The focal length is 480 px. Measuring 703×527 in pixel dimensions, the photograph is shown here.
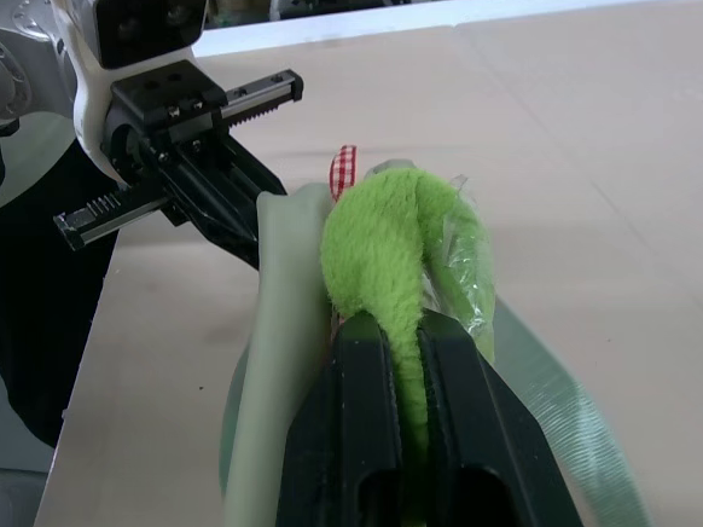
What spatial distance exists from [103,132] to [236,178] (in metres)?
0.063

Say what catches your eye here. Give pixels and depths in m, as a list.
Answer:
- green plush keychain (384, 243): 0.096 m

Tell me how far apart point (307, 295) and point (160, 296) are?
0.242 meters

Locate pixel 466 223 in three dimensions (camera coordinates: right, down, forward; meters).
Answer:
(0.026, -0.009, 0.108)

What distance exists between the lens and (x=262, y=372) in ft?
0.310

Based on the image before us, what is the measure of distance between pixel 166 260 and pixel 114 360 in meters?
0.085

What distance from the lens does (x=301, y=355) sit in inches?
3.86

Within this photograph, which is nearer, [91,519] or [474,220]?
[474,220]

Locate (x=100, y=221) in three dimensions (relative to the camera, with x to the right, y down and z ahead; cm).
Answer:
(-9.6, -1.6, 18.1)

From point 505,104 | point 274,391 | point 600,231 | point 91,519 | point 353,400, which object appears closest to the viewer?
point 353,400

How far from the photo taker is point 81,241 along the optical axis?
0.587ft

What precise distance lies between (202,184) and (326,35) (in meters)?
0.542

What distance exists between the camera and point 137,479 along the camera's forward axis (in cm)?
23.2

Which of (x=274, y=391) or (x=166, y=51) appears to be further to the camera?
(x=166, y=51)

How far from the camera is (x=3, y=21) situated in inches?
8.50

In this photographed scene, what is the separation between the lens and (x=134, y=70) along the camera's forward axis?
0.186 metres

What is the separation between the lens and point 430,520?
0.066 metres

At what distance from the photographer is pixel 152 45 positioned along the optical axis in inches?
7.15
